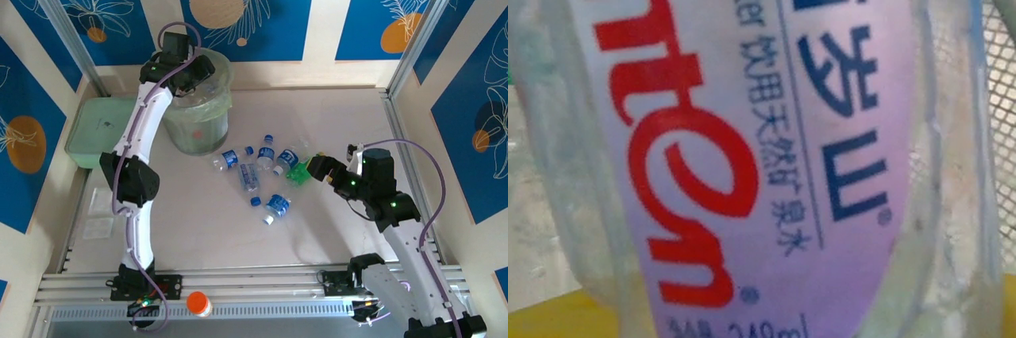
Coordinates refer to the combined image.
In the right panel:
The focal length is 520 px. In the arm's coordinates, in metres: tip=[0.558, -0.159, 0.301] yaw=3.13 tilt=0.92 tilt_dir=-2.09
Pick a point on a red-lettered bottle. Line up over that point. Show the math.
Red-lettered bottle: pixel (743, 93)
Where the gripper would land: (818, 299)
Gap right in the picture ≈ -0.032 m
Gap up in the picture ≈ 0.022 m
Picture right, in the arm's axes = (cos(yaw), sin(yaw)) = (cos(3.13), sin(3.13)) = (-1.000, 0.012)
Picture up, in the arm's axes = (-sin(yaw), cos(yaw)) = (-0.012, -1.000)
Move = gap right × picture right + gap up × picture up = -0.032 × (-1.000, 0.012) + 0.022 × (-0.012, -1.000) = (0.032, -0.022) m
Goal = tip + move = (0.558, -0.159) + (0.032, -0.022) = (0.590, -0.181) m
Length of the move = √(0.032² + (-0.022)²) = 0.039 m
Lined up before moving (within 0.02 m)? 0.039 ≥ 0.02, so no
